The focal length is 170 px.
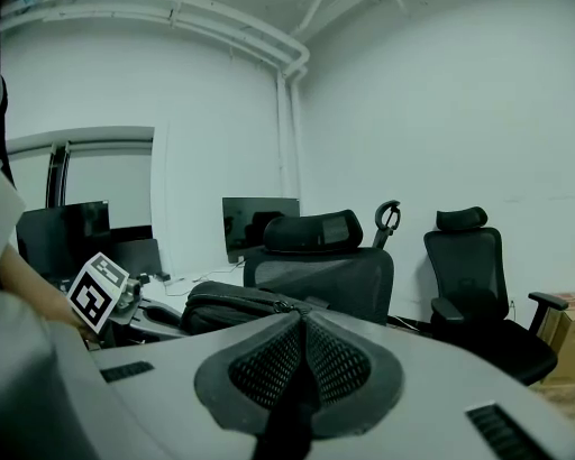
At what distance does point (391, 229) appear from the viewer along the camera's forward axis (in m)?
0.85

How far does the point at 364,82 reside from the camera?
1250 mm

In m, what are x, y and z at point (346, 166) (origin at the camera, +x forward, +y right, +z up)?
(1.497, 0.555, 0.607)

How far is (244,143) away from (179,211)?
82.5 centimetres

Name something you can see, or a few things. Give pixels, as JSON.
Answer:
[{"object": "bag", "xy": [239, 303]}]

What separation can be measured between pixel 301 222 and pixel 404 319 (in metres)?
1.45

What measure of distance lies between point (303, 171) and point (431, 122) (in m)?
1.30

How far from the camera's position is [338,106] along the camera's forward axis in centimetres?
147.9

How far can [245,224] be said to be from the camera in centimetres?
118.9

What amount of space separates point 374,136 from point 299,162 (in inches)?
32.13

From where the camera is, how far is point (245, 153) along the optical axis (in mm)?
1449

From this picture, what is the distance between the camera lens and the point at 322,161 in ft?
5.46

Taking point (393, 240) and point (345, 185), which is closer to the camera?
point (393, 240)

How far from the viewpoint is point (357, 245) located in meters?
0.54

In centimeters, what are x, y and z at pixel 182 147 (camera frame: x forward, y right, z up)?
(112.3, -80.7, 62.0)

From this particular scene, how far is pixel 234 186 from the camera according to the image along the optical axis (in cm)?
138.6

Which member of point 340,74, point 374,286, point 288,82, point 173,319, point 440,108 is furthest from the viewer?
point 288,82

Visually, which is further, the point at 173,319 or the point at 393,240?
the point at 393,240
